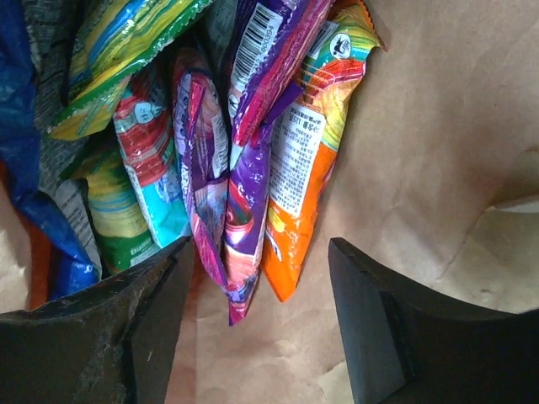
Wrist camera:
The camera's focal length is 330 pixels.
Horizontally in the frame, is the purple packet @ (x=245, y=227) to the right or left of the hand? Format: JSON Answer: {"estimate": "left"}
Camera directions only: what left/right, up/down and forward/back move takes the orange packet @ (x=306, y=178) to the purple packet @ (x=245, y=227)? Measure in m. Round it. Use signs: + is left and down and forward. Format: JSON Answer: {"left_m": 0.03, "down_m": 0.03, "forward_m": 0.02}
